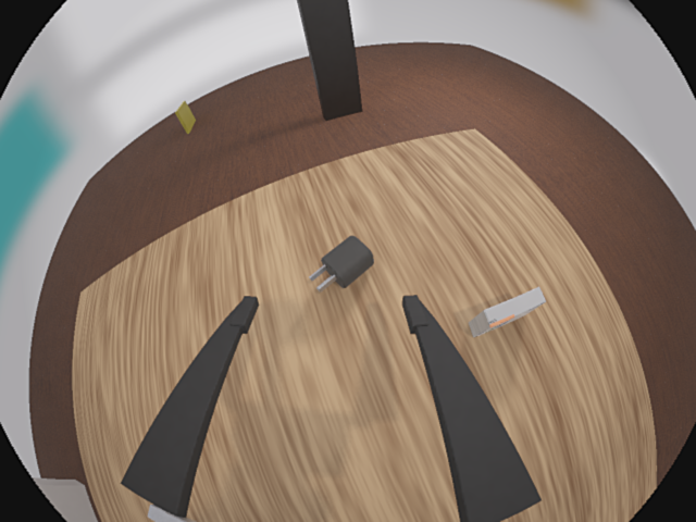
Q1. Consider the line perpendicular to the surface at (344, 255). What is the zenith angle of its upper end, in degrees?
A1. 0

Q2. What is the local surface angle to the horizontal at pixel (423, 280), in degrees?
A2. 0

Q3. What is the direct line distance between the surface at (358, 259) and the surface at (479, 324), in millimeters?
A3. 107

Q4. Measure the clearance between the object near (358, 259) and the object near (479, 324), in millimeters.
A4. 94

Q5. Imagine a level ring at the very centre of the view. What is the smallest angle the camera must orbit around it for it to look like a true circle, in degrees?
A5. 30

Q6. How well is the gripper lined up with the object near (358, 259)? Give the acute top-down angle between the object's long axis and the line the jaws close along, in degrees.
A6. 40

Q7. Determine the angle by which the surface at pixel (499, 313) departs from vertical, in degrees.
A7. 90

